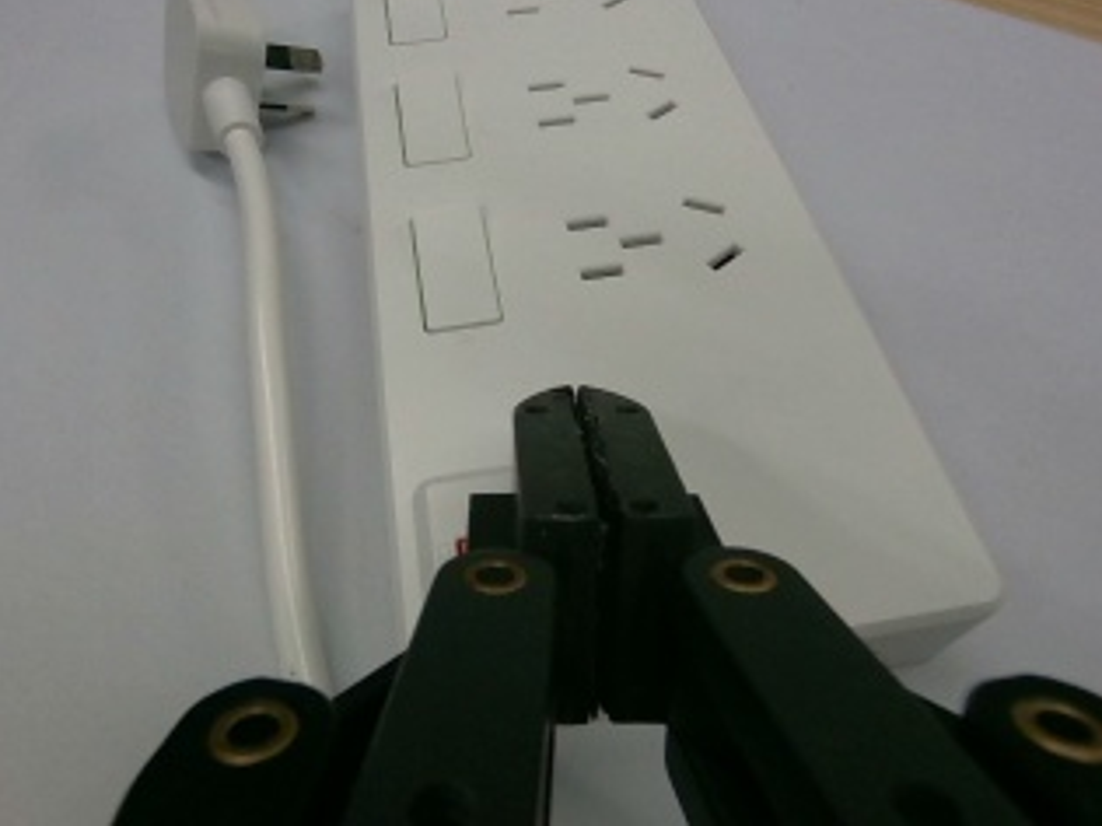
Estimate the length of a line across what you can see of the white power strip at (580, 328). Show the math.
True size ≈ 8.5 cm
Opposite edges: (375, 343), (860, 309)
Size in pixels = √((860 − 375)² + (343 − 309)²) = 486 px
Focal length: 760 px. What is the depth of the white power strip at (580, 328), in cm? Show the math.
Distance from the camera = focal length × true size ÷ size in pixels = 760 × 8.5 ÷ 486 = 13.3 cm
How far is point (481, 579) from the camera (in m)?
0.071
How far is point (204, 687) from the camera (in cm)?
12.5
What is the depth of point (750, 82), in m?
0.209
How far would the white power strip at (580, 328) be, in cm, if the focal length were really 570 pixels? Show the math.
Distance from the camera = focal length × true size ÷ size in pixels = 570 × 8.5 ÷ 486 = 10.0 cm
